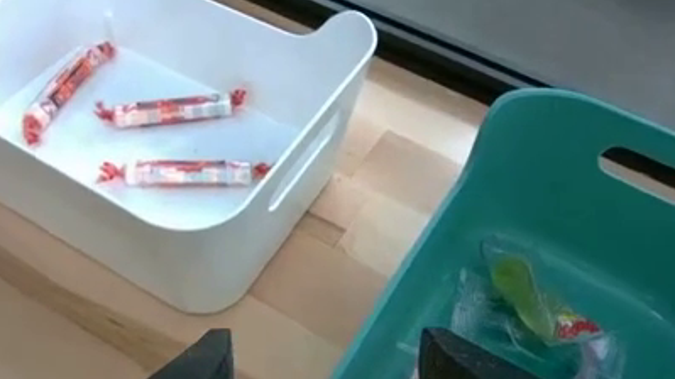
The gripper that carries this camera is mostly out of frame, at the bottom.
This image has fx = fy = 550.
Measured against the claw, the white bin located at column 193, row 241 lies left.
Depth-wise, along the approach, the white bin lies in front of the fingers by 7.9 centimetres.
